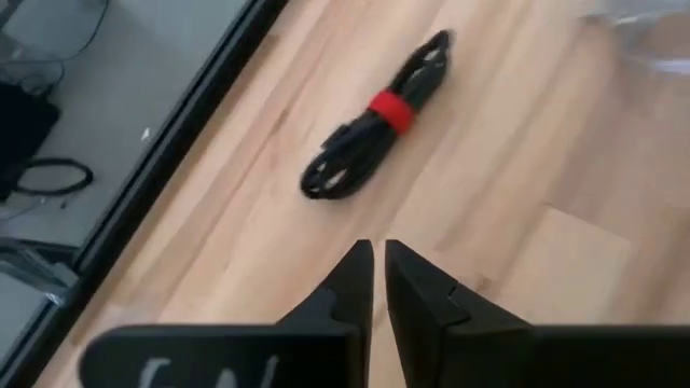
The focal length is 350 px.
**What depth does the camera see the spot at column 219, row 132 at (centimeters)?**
About 29.0cm.

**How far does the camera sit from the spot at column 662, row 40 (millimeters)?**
About 197mm.

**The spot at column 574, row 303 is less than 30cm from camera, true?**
Yes.

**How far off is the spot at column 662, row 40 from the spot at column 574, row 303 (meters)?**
About 0.158m.

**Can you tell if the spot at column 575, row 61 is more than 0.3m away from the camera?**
No.

